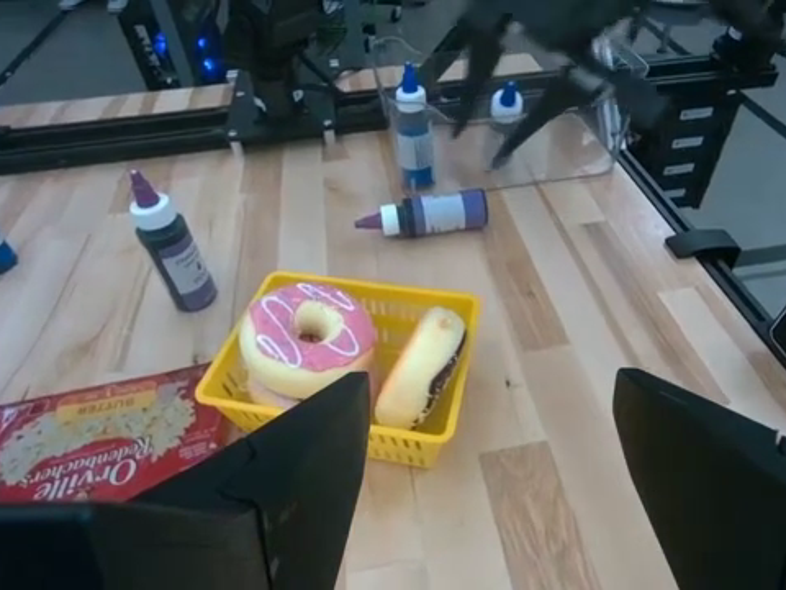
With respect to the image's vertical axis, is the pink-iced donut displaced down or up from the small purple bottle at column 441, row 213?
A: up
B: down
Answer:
B
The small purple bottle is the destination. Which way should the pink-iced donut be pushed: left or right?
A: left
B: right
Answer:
B
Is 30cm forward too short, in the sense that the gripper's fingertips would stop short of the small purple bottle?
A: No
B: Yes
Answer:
B
